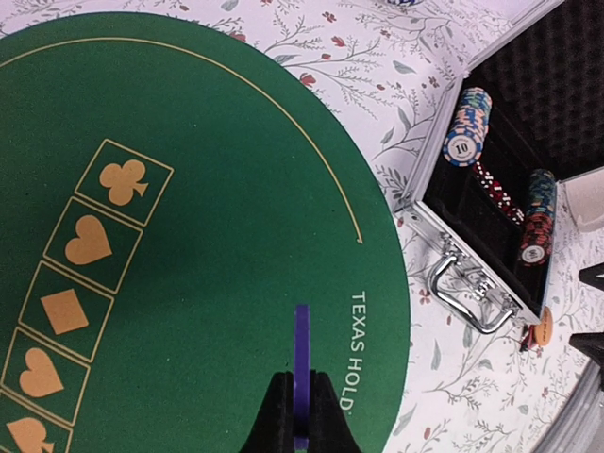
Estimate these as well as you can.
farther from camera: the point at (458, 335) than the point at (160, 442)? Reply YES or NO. YES
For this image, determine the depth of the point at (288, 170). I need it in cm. about 22.8 centimeters
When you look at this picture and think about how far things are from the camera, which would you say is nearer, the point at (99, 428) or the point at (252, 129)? the point at (99, 428)
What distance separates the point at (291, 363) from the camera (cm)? about 19.3 centimeters
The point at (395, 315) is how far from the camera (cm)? about 22.9 centimeters
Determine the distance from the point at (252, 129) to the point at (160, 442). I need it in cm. about 22.0 centimeters
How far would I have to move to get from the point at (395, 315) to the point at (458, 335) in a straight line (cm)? about 7.7 centimeters
